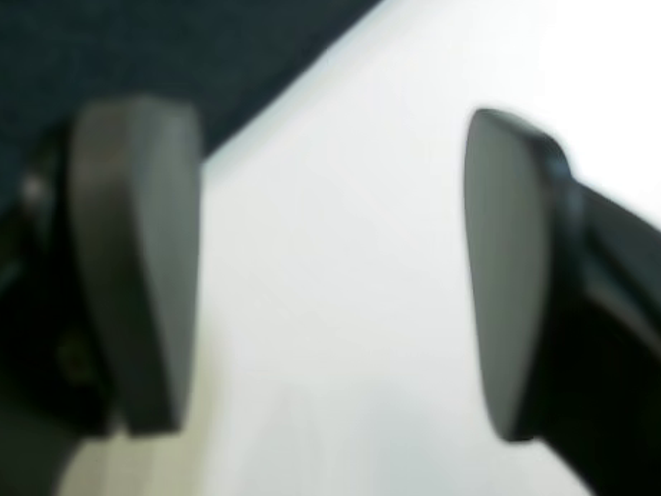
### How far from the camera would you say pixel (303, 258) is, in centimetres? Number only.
16.5

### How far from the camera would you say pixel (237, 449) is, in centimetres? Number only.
15.5

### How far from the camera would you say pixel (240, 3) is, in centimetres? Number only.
17.2

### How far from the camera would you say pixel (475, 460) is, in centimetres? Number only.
16.4

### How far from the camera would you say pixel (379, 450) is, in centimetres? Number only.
16.1

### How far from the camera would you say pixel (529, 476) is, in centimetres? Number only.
16.6

